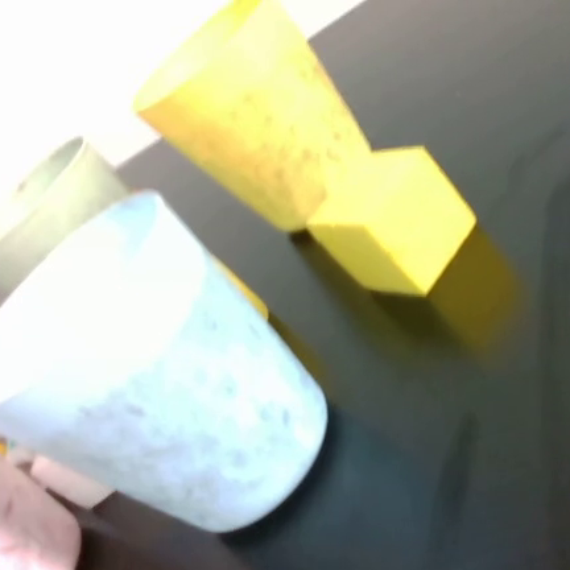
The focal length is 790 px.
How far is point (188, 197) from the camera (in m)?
0.495
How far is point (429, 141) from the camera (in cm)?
33.5
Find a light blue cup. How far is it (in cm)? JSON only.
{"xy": [153, 370], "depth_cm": 19.3}
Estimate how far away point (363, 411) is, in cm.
24.1
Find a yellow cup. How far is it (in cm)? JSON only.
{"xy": [251, 114], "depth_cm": 31.1}
